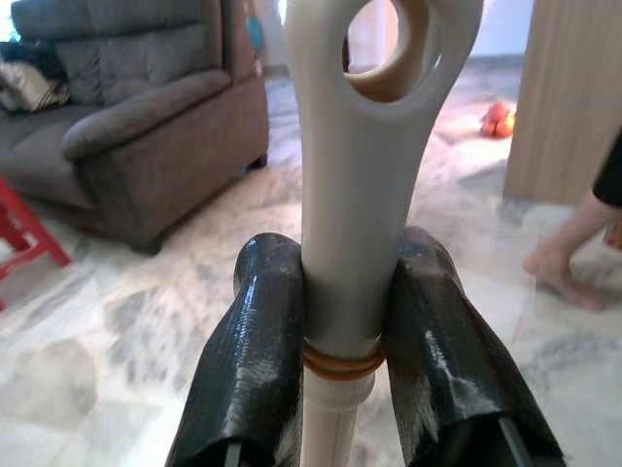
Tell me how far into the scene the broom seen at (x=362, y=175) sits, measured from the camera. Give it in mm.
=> 66
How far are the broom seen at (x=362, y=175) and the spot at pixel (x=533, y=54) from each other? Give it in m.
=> 1.427
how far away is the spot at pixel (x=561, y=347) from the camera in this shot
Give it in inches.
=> 37.8
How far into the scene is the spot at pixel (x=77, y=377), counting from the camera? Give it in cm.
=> 112.4
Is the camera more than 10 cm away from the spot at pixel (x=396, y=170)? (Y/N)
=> N
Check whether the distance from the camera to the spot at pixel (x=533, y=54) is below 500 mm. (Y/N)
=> N
